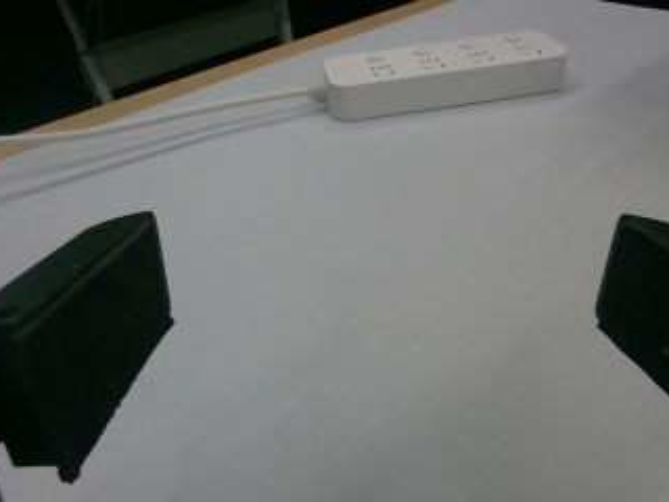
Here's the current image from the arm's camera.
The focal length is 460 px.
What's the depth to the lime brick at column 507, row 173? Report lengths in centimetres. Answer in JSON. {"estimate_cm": null}
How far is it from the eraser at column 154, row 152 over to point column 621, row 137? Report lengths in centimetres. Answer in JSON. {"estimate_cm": null}
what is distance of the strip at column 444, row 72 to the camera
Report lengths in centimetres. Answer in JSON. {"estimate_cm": 36.2}
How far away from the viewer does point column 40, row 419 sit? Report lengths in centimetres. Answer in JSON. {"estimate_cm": 6.2}
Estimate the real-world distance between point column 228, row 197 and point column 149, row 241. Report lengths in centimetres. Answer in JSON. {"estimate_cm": 23.8}
